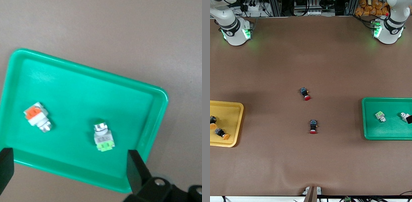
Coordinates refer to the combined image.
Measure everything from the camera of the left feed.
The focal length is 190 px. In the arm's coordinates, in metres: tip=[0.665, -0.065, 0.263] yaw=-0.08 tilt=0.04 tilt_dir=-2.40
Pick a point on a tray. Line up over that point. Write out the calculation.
Tray: pixel (70, 91)
Where the gripper would land: (81, 102)
Offset right in the picture ≈ -0.023 m
Offset up in the picture ≈ 0.024 m
Picture right, in the arm's axes = (cos(yaw), sin(yaw)) = (cos(-0.08), sin(-0.08)) = (0.997, -0.080)
Picture up, in the arm's axes = (-sin(yaw), cos(yaw)) = (0.080, 0.997)
Move = offset right × picture right + offset up × picture up = -0.023 × (0.997, -0.080) + 0.024 × (0.080, 0.997) = (-0.021, 0.026) m
New position = tip + move = (0.665, -0.065) + (-0.021, 0.026) = (0.644, -0.039) m
Distance to move = √((-0.021)² + 0.026²) = 0.033 m
Lined up already (within 0.02 m)? 0.033 ≥ 0.02, so no
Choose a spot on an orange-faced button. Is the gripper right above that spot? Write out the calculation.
Orange-faced button: pixel (38, 115)
Where the gripper would land: (81, 102)
Offset right in the picture ≈ -0.092 m
Offset up in the picture ≈ -0.022 m
Picture right, in the arm's axes = (cos(yaw), sin(yaw)) = (cos(-0.08), sin(-0.08)) = (0.997, -0.080)
Picture up, in the arm's axes = (-sin(yaw), cos(yaw)) = (0.080, 0.997)
Move = offset right × picture right + offset up × picture up = -0.092 × (0.997, -0.080) + (-0.022) × (0.080, 0.997) = (-0.093, -0.015) m
New position = tip + move = (0.665, -0.065) + (-0.093, -0.015) = (0.572, -0.080) m
Distance to move = √((-0.093)² + (-0.015)²) = 0.094 m
Lined up (within 0.02 m)? 0.094 ≥ 0.02, so no
